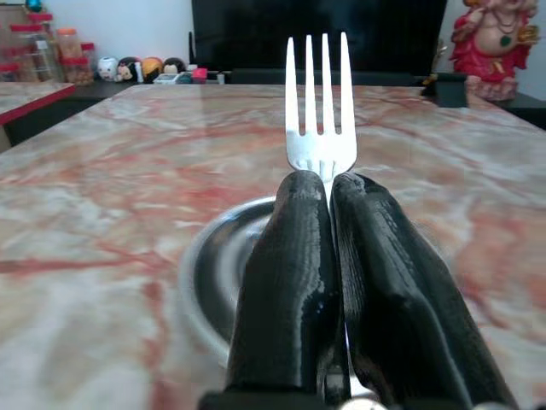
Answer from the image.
Tell me which of the spot at pixel <424, 103> and the spot at pixel <177, 242> is more distant from the lens. Tell me briefly. -> Probably the spot at pixel <424, 103>.
Tell me which of the spot at pixel <4, 301> and the spot at pixel <182, 237> is more distant from the lens. Tell me briefly. -> Probably the spot at pixel <182, 237>.
Tell me which of the spot at pixel <237, 275> and the spot at pixel <49, 48> is more distant from the lens. Tell me briefly. -> Probably the spot at pixel <49, 48>.
The spot at pixel <246, 234> — depth? Tell me briefly. -> Roughly 250 millimeters.
Checking: how far is the spot at pixel <177, 242> from the spot at pixel <246, 234>? Answer in a sentence. -> The distance is about 81 millimeters.
Tell me how far it is between the spot at pixel <49, 48> and the spot at pixel <4, 301>. Tell me briefly. -> About 1553 millimeters apart.
